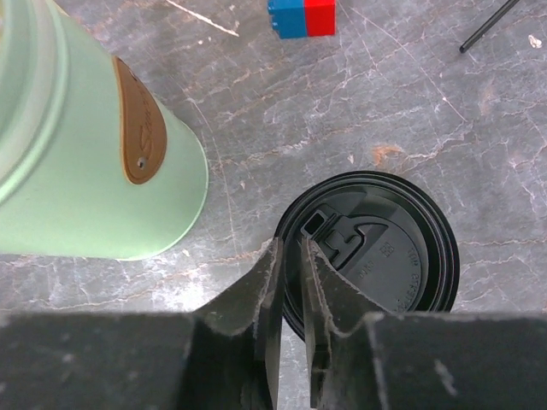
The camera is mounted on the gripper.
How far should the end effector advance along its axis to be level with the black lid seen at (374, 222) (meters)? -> About 0.026 meters
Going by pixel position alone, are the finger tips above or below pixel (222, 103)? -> Below
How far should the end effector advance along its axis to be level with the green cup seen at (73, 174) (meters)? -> About 0.008 meters
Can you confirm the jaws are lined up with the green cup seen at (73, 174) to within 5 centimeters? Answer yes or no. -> No
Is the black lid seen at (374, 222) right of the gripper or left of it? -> Right
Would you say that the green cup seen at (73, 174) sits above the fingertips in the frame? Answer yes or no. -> Yes
